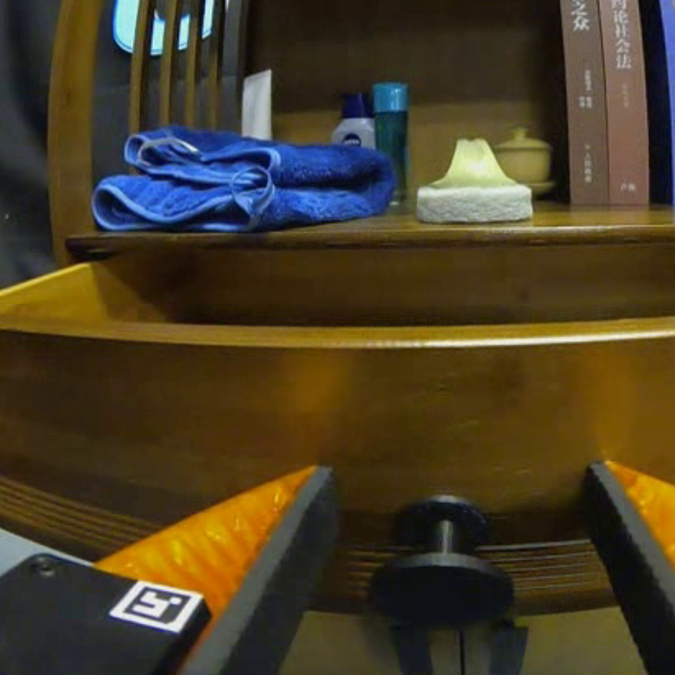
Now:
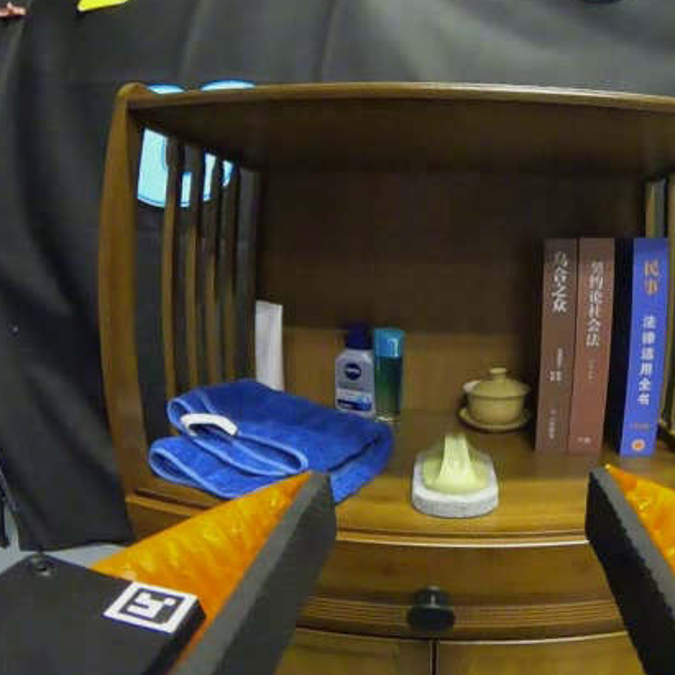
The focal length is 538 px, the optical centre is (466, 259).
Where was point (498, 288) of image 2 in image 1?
[512, 54]
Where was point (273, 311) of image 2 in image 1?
[261, 81]
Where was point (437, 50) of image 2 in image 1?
out of view
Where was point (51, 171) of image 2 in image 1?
[43, 51]
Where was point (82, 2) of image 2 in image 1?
out of view
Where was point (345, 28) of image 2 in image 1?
out of view
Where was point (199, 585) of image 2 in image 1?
on the gripper
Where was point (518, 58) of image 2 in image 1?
out of view
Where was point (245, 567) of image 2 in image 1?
on the gripper
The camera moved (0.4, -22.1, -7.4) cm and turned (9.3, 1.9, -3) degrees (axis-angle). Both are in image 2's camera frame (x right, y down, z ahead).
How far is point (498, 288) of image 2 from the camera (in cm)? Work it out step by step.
Same point in image 1: (512, 54)
Lens distortion: too large to triangulate
Depth by eye ≈ 72.7 cm
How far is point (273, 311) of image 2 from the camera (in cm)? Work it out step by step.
Same point in image 1: (261, 81)
Lens distortion: too large to triangulate
Depth by eye ≈ 64.2 cm
